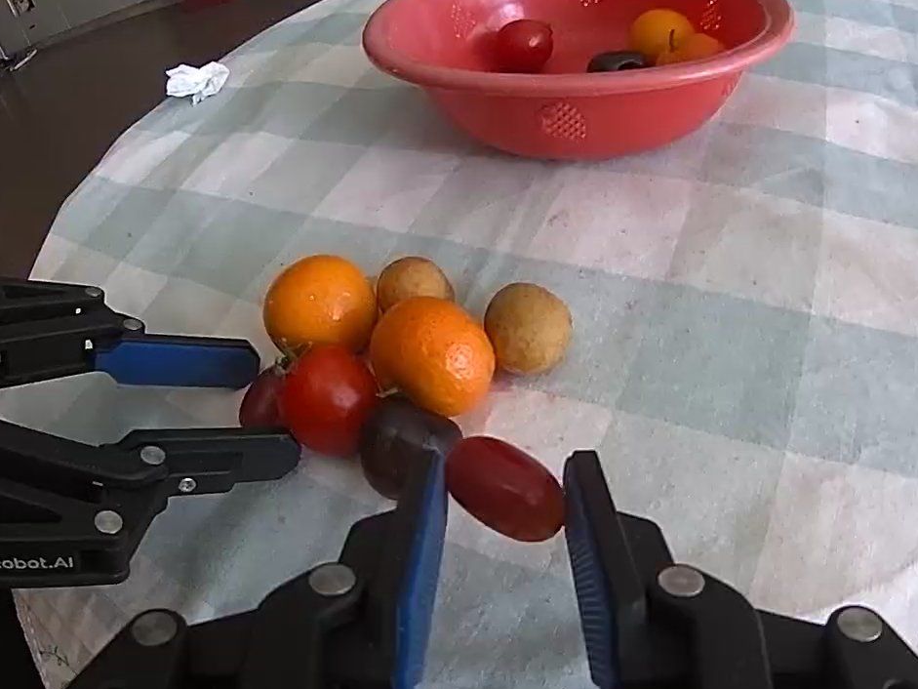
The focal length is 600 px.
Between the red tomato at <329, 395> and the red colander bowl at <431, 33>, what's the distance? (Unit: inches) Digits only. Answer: 8.3
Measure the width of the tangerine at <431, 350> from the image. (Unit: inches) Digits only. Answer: 1.5
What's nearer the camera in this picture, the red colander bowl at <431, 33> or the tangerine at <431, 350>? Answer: tangerine
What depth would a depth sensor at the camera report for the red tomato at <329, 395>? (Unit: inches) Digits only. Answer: 6.5
